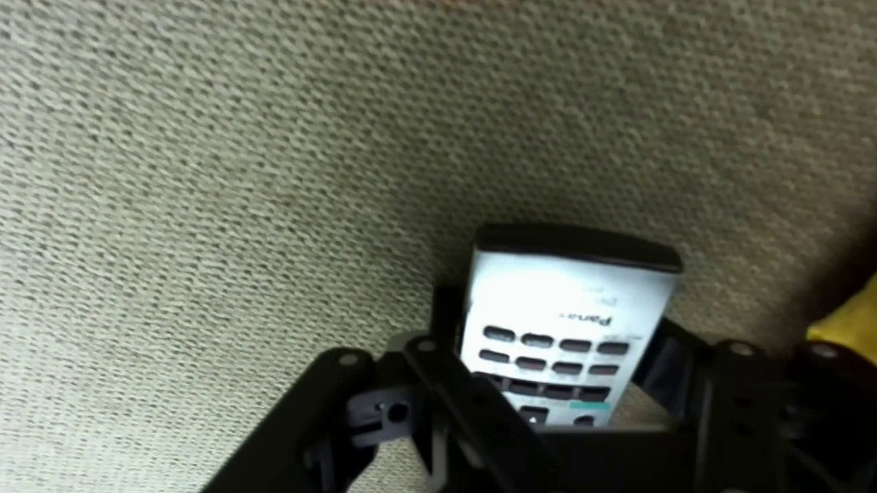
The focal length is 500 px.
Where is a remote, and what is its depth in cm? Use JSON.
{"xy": [572, 291], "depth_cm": 13.3}
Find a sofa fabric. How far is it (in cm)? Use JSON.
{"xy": [240, 171], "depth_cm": 13.7}
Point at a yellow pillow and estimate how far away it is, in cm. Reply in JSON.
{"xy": [850, 322], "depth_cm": 15.6}
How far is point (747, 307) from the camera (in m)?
0.180
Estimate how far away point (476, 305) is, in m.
0.138
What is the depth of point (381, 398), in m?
0.115
